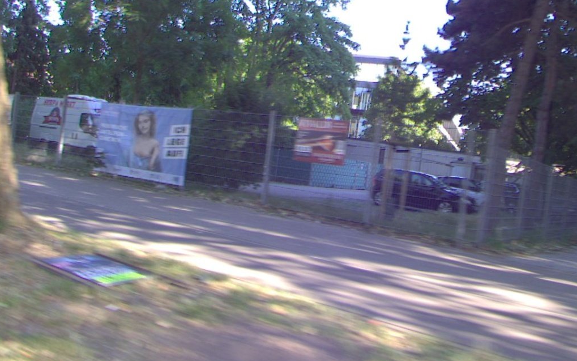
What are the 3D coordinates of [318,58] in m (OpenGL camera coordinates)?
(1.81, 6.79, -32.38)

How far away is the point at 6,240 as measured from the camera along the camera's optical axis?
17.2ft

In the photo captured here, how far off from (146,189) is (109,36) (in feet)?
33.3

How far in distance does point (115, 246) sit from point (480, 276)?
4.39 meters

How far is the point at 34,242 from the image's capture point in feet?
18.0

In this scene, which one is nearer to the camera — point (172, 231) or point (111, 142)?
point (172, 231)

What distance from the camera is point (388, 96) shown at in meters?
11.3

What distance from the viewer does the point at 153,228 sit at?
8.10 meters

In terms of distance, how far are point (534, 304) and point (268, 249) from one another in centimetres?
332

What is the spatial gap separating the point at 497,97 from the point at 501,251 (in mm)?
17104

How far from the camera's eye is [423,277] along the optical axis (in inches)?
257

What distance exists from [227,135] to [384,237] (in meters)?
6.13

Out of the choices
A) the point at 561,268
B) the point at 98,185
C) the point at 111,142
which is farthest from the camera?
the point at 111,142

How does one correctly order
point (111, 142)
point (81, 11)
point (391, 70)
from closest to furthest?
point (391, 70), point (111, 142), point (81, 11)

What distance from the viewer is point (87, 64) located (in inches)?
755

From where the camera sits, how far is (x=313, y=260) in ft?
22.4

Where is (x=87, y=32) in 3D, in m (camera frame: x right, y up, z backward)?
(-6.42, 4.58, -18.74)

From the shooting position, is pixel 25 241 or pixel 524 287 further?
pixel 524 287

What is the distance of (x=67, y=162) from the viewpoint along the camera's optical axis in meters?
17.2

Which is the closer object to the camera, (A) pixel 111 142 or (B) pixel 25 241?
(B) pixel 25 241

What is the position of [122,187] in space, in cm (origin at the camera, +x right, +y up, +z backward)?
(-380, -15, -1340)

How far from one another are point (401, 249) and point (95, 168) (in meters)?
9.44

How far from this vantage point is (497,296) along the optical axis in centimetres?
587
